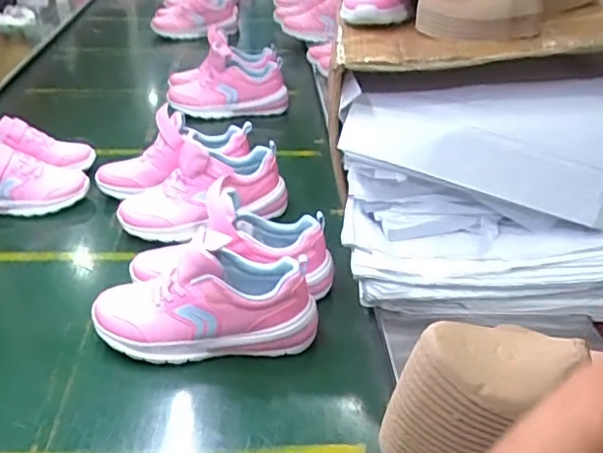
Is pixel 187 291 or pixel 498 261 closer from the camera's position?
pixel 187 291

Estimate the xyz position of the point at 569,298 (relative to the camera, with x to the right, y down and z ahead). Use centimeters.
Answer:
(33.5, 9.1, 72.3)

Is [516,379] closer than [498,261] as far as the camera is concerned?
Yes

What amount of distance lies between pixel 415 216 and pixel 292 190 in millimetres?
257

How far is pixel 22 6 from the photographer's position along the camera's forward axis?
159.4 cm

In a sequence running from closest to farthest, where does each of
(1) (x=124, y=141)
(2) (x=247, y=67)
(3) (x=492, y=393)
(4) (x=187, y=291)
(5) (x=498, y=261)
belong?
(3) (x=492, y=393), (4) (x=187, y=291), (5) (x=498, y=261), (2) (x=247, y=67), (1) (x=124, y=141)

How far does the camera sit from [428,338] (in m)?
0.495

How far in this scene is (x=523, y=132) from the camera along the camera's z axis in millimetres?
707

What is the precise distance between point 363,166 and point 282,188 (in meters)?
0.230

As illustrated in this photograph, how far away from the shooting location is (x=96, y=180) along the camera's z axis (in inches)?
37.34

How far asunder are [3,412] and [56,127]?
93.0 centimetres

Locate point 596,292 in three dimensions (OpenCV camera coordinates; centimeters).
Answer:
(36.7, 8.3, 71.6)

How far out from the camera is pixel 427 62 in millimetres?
659

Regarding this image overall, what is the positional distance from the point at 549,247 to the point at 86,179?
0.705 m

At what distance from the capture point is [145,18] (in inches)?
79.62

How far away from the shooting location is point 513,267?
0.723 m

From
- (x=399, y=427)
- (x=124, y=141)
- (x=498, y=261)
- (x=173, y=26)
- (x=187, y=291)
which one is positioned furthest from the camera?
(x=173, y=26)

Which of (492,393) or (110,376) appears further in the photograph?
(110,376)

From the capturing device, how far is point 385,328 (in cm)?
75.6

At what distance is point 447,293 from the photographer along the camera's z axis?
71.8 centimetres

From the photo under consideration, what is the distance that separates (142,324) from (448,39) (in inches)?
19.11

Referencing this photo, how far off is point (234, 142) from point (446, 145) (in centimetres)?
35.6

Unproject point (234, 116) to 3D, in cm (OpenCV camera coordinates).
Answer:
(-14.2, -23.4, 122.8)
